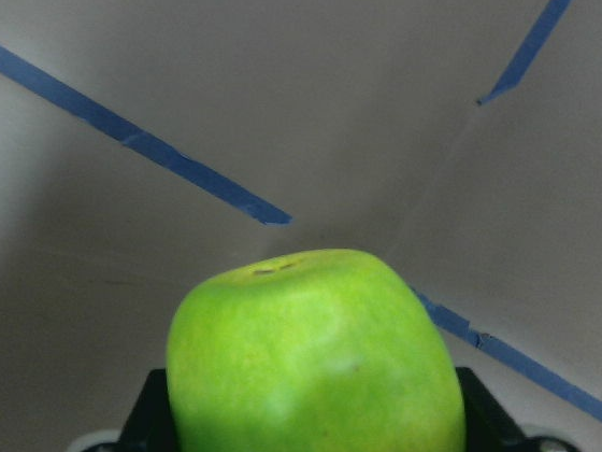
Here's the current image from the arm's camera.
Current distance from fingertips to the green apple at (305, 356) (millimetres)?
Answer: approx. 39 mm
